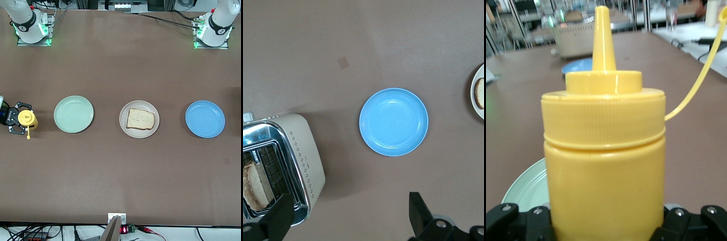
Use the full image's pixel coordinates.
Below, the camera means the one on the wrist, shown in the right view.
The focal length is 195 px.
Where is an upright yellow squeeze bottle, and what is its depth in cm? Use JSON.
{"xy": [603, 166], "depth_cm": 7.3}
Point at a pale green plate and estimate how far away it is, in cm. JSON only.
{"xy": [522, 191], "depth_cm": 33.6}
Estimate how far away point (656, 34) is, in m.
1.350
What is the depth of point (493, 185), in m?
0.371
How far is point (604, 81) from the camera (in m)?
0.079
